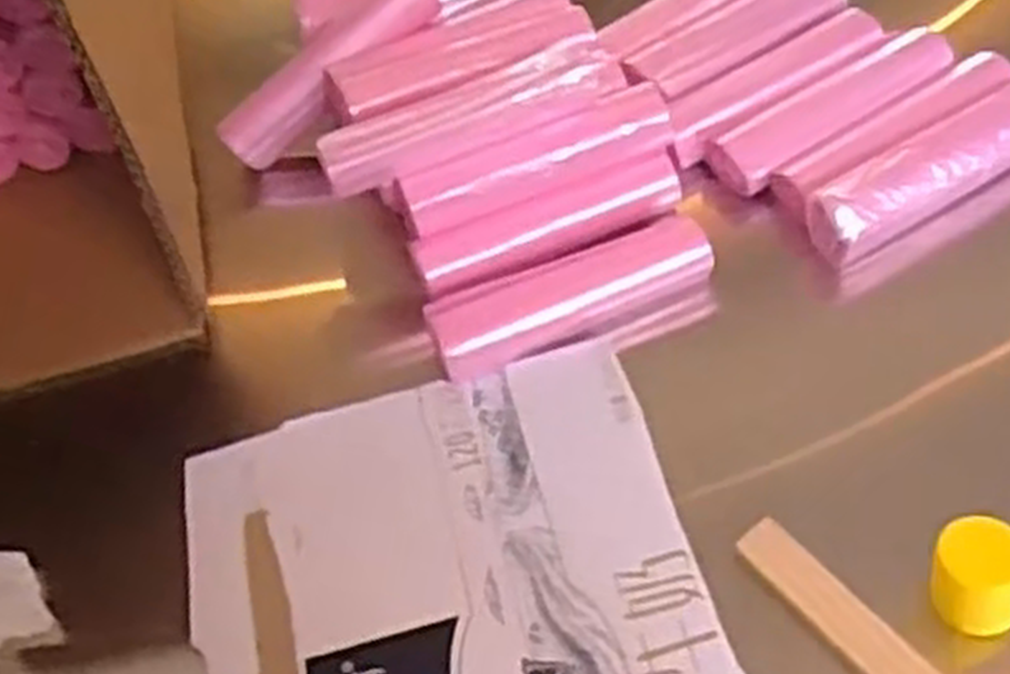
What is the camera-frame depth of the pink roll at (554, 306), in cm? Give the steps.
Edge pixels: (437, 350), (710, 242)
Real span across the view ≈ 12.1 cm
Apparent span = √((710 − 437)² + (350 − 242)²) = 294 px
Focal length ≈ 1240 px
Depth = focal length × real span ÷ apparent span = 1240 × 12.1 ÷ 294 = 51.0 cm
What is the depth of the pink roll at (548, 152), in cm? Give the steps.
Edge pixels: (405, 211), (669, 111)
Real span across the view ≈ 12.0 cm
Apparent span = √((669 − 405)² + (211 − 111)²) = 282 px
Depth = focal length × real span ÷ apparent span = 1240 × 12.0 ÷ 282 = 52.8 cm
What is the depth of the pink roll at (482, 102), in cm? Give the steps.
Edge pixels: (325, 172), (614, 58)
Real span across the view ≈ 13.1 cm
Apparent span = √((614 − 325)² + (172 − 58)²) = 311 px
Depth = focal length × real span ÷ apparent span = 1240 × 13.1 ÷ 311 = 52.2 cm
